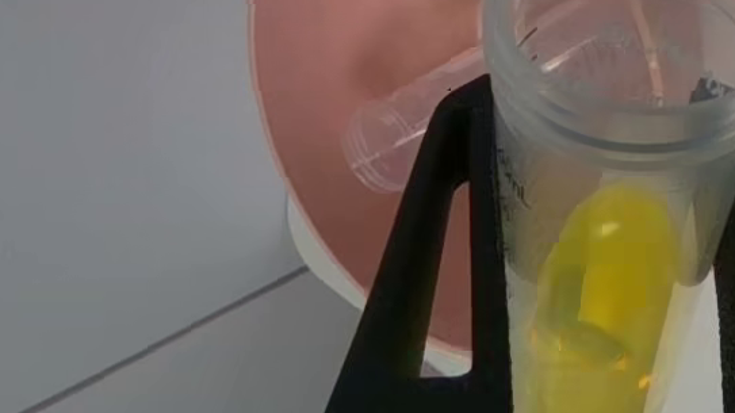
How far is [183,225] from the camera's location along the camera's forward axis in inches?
15.48

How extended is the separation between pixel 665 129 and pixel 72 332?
328 millimetres

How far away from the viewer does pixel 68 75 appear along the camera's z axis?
31.9 centimetres

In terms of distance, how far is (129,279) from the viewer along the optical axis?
0.386 metres

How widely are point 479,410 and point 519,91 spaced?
0.036 m

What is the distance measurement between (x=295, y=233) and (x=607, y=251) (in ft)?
1.136

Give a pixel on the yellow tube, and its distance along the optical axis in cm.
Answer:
(607, 295), 11.0 cm

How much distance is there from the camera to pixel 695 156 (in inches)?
3.60

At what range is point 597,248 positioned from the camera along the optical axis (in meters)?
0.104

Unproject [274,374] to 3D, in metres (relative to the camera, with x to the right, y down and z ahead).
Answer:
(-0.047, 0.090, 0.500)

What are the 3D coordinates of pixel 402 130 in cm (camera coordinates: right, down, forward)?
(1.2, -2.4, 27.2)

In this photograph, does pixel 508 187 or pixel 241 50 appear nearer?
pixel 508 187

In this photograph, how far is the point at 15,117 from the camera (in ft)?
1.032

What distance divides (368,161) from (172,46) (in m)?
0.105

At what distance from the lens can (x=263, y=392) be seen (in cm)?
49.8

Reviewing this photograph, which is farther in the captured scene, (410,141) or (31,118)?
(31,118)

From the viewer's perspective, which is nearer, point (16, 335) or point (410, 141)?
point (410, 141)

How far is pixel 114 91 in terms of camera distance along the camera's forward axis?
0.335 m
